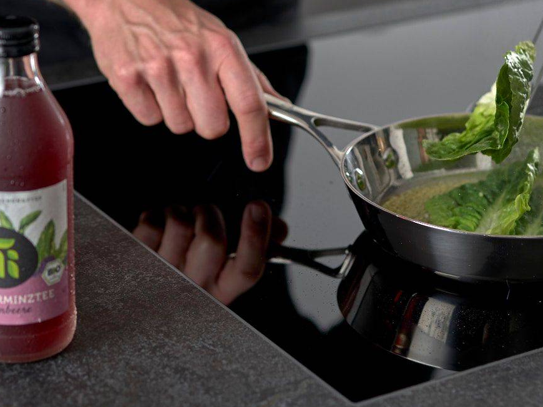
Give an estimate of the distance between the point at (300, 292) and the red liquid drink located at (15, 206). (Unit: millimeters) Just the number.
=> 231
Let me know the depth of the red liquid drink located at (15, 206). (Unit: millimeters) Just the number.
=> 1105
Tell me the distance from the viewpoint to the point at (300, 292). (Unit: millimeters) Just the number.
=> 1259
How far is the point at (224, 304) from me, looking through this camera (millimeters)? Just the number.
=> 1235
distance from camera to the point at (7, 253) (millimeters)? Just the number.
=> 1112
What's the depth of the point at (21, 158) in this frame (millimeters)? Just the number.
=> 1105
